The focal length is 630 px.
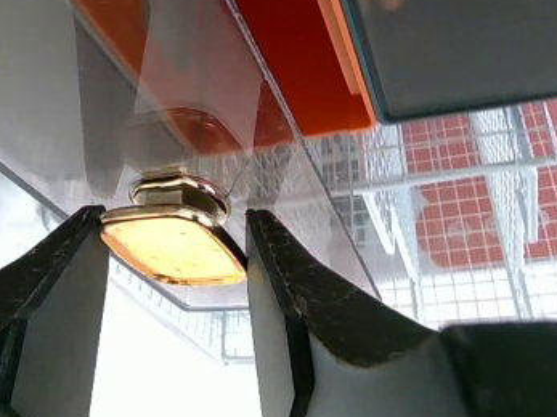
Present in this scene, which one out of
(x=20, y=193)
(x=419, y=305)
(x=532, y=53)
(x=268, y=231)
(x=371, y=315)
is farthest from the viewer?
(x=419, y=305)

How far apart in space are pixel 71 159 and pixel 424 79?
127mm

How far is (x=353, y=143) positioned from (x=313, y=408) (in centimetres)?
18.3

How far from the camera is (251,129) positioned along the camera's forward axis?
11.9 centimetres

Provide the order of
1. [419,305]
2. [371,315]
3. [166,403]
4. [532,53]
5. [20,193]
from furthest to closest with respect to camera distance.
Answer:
[419,305]
[166,403]
[20,193]
[532,53]
[371,315]

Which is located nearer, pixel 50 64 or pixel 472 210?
pixel 50 64

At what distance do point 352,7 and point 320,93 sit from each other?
0.187 ft

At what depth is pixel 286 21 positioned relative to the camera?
0.241 m

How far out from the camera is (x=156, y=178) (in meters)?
0.131

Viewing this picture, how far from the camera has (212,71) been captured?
10.3cm

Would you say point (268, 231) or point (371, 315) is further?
point (268, 231)

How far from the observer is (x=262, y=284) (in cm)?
11.3

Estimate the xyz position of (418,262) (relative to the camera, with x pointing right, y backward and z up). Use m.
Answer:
(0.097, -0.467, -0.037)

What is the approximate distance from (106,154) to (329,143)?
12.8 centimetres

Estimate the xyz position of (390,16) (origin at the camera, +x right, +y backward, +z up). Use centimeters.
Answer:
(3.3, -18.5, 5.6)

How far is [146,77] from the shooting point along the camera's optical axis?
10.5 centimetres

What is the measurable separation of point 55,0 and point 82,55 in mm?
13

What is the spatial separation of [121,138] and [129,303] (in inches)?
9.62

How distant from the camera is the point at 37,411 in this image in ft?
0.283

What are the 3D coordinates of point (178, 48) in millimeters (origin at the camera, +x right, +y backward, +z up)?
(-16, -98, 26)

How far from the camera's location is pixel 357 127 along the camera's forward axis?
0.230 meters

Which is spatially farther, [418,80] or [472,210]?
[472,210]

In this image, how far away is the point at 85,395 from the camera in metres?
0.122
